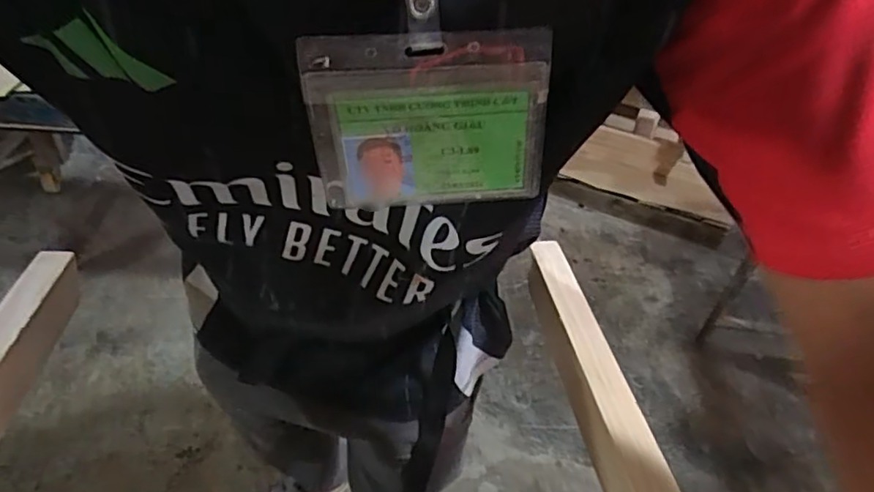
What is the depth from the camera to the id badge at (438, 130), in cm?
25.2
